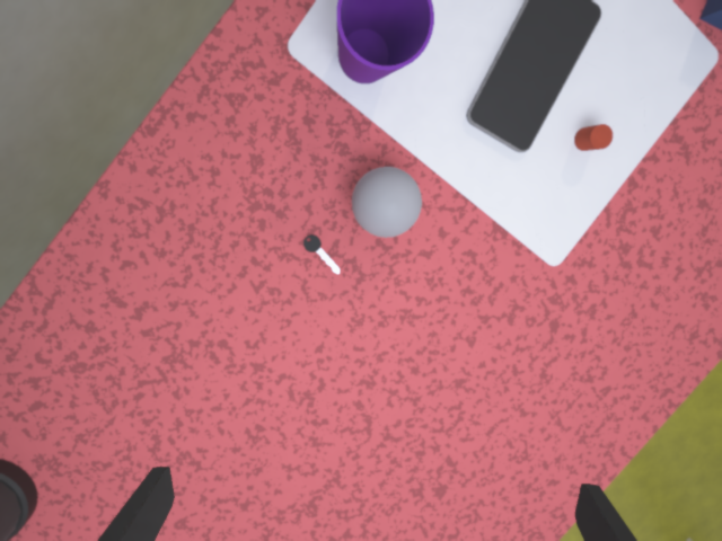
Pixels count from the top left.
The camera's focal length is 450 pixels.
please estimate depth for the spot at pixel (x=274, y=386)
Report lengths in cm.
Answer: 48.6 cm
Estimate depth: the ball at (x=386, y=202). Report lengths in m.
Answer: 0.398 m
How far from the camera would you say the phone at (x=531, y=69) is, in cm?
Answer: 45.0 cm
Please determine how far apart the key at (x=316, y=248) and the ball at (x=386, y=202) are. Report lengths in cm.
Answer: 9.9 cm
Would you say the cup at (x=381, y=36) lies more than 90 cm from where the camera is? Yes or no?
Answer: no
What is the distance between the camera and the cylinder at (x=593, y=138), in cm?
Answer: 45.2 cm
